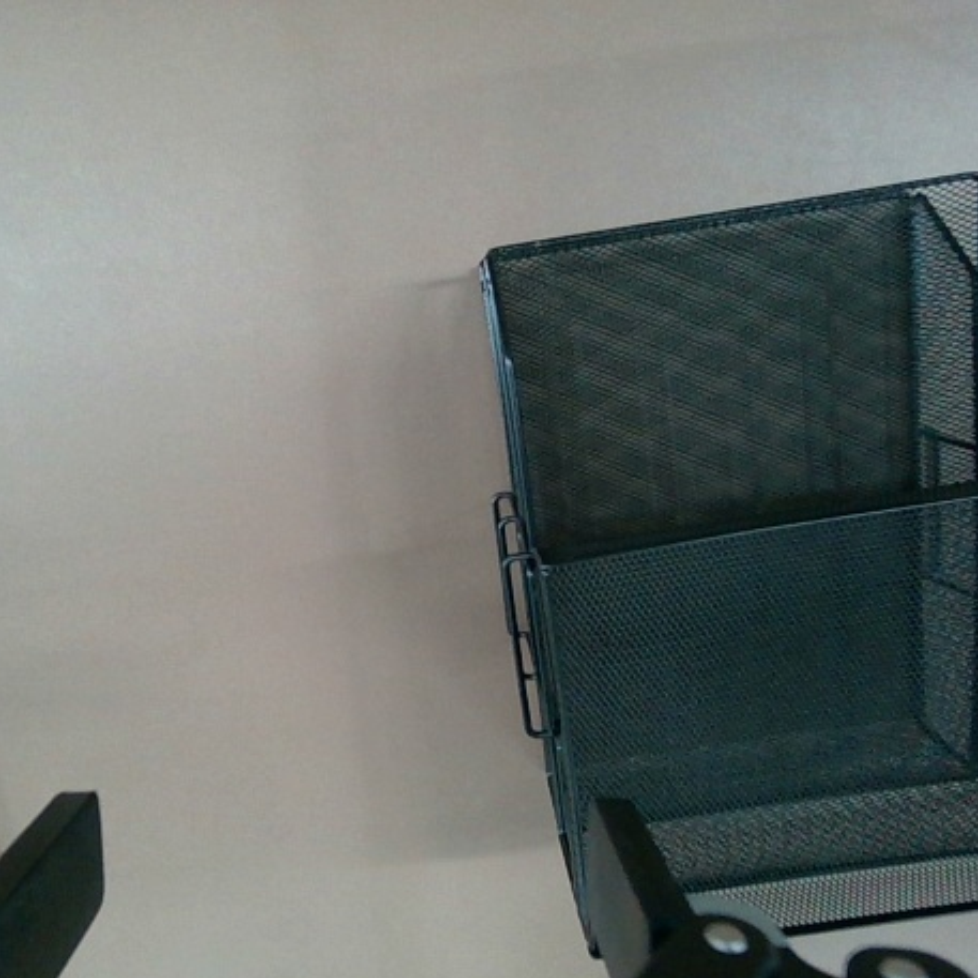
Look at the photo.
1. In the wrist view, how should the gripper be shifted to sit in line with the basket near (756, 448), in centimetres?
right 22.0 and up 6.2
2. If the gripper moves 20 centimetres in the direction it points, is it still short of the basket, or not?
yes
